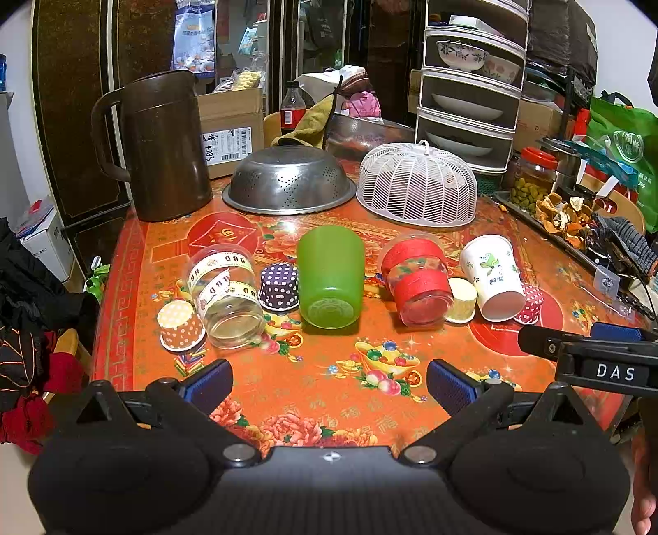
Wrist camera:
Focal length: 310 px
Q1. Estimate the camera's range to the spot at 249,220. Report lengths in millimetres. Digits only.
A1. 472

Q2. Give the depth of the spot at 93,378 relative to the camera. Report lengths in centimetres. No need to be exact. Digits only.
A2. 23

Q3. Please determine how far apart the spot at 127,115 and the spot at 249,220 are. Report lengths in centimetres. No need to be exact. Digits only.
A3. 29

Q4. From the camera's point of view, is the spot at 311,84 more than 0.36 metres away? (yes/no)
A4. yes

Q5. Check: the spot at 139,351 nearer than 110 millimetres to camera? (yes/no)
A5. no

